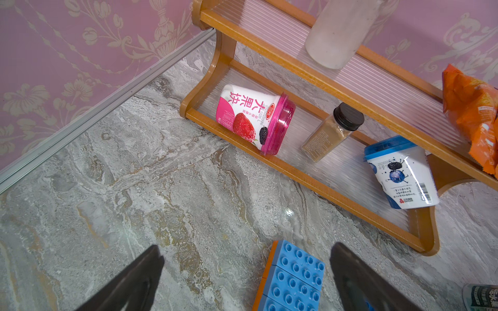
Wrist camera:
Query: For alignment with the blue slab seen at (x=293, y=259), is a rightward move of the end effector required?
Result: Yes.
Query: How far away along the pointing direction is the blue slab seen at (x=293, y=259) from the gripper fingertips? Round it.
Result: Around 0.08 m to go.
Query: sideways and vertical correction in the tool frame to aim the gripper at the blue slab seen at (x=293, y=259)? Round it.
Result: Go 0.06 m right and 0.13 m down.
